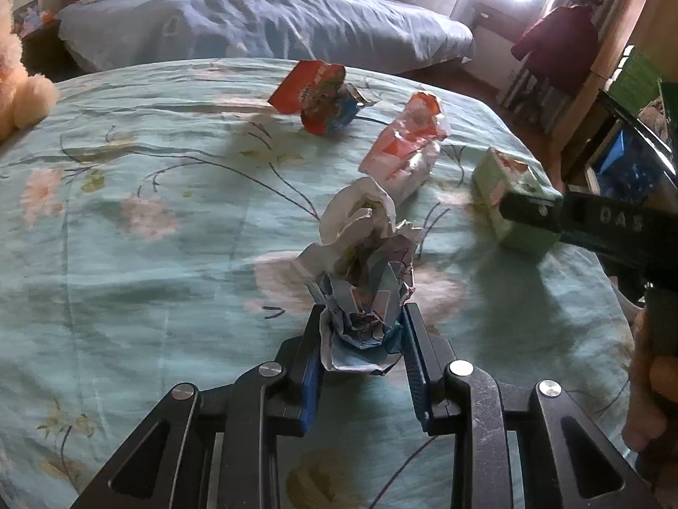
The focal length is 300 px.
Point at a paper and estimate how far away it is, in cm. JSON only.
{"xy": [359, 271], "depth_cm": 10.0}
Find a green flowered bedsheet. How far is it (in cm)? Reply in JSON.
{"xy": [138, 227], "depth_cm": 13.1}
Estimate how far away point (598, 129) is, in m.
0.95
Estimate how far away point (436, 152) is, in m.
0.20
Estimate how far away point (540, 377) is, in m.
0.14
